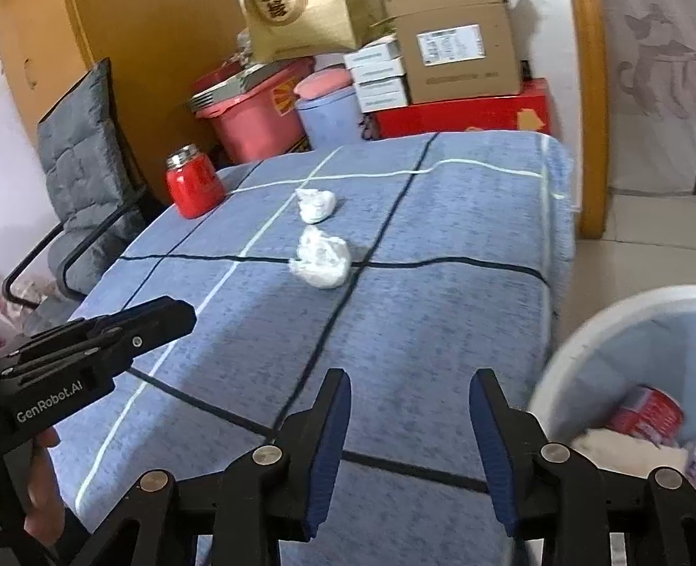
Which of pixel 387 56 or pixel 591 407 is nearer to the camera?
pixel 591 407

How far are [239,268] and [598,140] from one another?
89.7 cm

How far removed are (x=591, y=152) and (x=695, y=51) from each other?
0.531 metres

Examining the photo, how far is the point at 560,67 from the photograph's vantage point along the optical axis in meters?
0.714

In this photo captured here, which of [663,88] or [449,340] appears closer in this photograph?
[449,340]

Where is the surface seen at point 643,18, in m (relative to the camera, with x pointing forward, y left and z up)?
(0.659, -0.796, 0.768)

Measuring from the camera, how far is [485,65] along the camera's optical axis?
67.3 centimetres

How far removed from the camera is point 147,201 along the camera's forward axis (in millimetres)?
711

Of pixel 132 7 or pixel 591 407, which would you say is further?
pixel 132 7

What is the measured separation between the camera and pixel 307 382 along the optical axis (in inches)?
10.01

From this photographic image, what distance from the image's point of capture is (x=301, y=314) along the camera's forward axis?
0.310 metres

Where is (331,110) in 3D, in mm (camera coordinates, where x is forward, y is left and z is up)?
(873, 51, 414)

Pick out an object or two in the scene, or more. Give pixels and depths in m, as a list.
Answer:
- red jar (194,180): 0.551 m
- grey chair (89,157): 0.622 m
- white trash bin (694,302): 0.184 m

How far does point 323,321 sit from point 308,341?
0.81 inches

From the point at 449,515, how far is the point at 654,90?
1276 millimetres

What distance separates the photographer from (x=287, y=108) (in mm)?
953

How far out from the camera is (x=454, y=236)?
0.309 metres

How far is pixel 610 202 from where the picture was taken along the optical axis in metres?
1.052
